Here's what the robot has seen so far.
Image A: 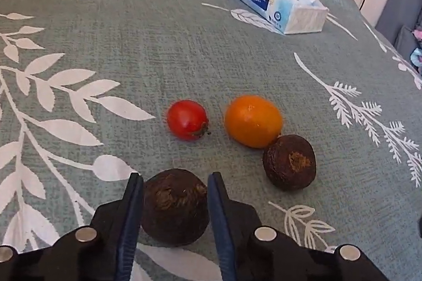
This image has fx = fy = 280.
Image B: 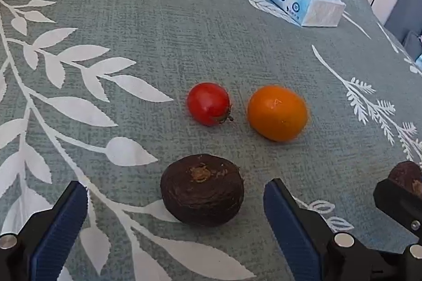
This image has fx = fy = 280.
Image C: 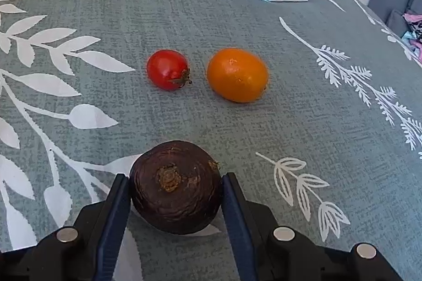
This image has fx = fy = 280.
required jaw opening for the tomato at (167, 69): 2.8 cm
